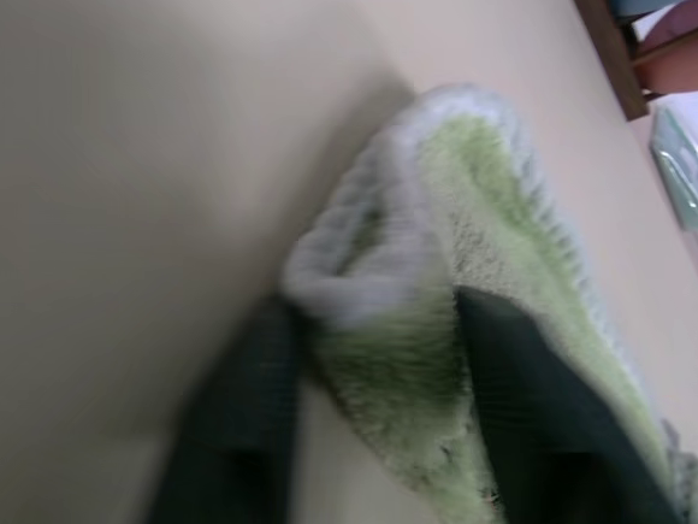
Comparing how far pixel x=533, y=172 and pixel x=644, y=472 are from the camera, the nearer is pixel x=644, y=472.
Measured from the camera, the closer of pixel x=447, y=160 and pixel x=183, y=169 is pixel x=183, y=169.
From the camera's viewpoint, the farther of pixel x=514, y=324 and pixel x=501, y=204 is pixel x=501, y=204.
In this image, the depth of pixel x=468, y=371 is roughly 8 cm.
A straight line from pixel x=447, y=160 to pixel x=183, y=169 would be 7 cm long.
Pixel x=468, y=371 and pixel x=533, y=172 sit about 10 cm from each other.
